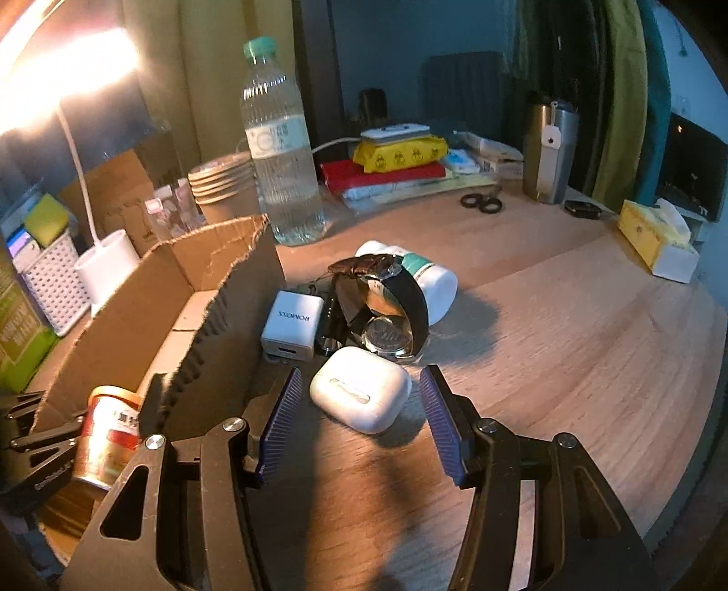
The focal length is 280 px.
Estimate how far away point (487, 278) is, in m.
0.230
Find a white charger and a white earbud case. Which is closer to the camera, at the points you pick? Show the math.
White charger: pixel (291, 325), depth ≈ 17.9 cm
White earbud case: pixel (360, 389), depth ≈ 14.2 cm
Comparison: 14.2 < 17.9
Closer: white earbud case
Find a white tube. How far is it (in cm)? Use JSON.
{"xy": [432, 277], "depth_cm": 17.6}
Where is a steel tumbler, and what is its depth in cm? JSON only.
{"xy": [548, 150], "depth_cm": 27.5}
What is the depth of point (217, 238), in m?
0.221
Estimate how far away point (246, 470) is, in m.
0.061
